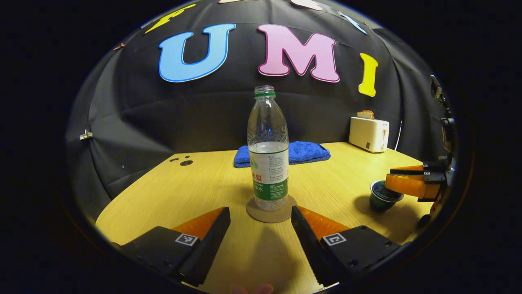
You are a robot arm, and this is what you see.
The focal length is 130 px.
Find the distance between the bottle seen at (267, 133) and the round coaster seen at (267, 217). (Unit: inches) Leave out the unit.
3.3
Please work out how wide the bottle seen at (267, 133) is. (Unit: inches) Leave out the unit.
1.1
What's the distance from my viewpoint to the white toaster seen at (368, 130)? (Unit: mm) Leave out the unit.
224
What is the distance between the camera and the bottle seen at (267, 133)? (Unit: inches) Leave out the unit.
3.4
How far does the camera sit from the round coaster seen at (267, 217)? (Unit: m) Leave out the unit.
0.106
